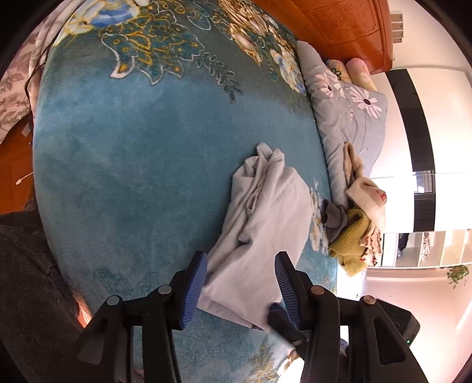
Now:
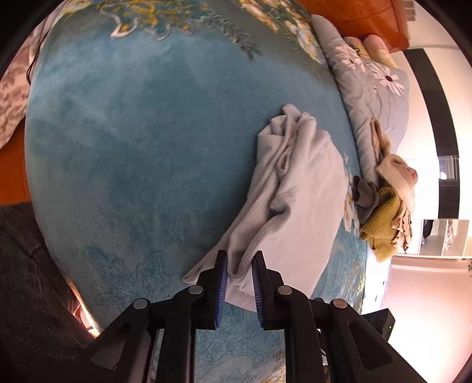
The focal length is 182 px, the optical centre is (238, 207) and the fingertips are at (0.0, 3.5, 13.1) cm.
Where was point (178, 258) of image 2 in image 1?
[168, 277]
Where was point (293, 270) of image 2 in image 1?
[260, 286]
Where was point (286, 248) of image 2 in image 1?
[253, 269]
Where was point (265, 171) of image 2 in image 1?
[237, 209]
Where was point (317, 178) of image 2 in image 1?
[282, 210]
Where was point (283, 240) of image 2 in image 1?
[249, 264]
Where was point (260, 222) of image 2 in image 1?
[229, 250]
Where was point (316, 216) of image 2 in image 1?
[280, 242]
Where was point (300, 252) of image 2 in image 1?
[266, 272]
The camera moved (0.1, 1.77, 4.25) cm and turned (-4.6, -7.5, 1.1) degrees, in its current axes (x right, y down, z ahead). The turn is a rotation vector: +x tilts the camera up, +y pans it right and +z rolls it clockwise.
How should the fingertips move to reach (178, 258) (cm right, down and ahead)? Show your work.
Same point in image 1: (168, 277)
Lens distortion: too large to triangulate
Depth ~ 13.2 cm
Right of the camera ~ -4.7 cm
Down from the camera ~ 3.9 cm
Offset = (right, down, depth) - fingertips = (-4.7, 3.9, 13.2) - (0.0, 3.5, 13.1) = (-4.7, 0.4, 0.1) cm
Would the fingertips close on that exact spot? maybe
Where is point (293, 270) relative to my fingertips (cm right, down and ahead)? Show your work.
Same point in image 1: (260, 286)
Lens distortion: small
With the camera's turn undone = (260, 286) rotated by (4.6, 7.5, -1.1) degrees = (285, 270)
Disparity in x = 285 - 293 = -8 px, too small to triangulate
Depth ~ 18.8 cm
Right of the camera ~ 6.1 cm
Down from the camera ~ 7.0 cm
Offset = (right, down, depth) - fingertips = (6.1, 7.0, 18.8) - (0.0, 3.5, 13.1) = (6.1, 3.5, 5.7) cm
Would the fingertips close on that exact spot? no
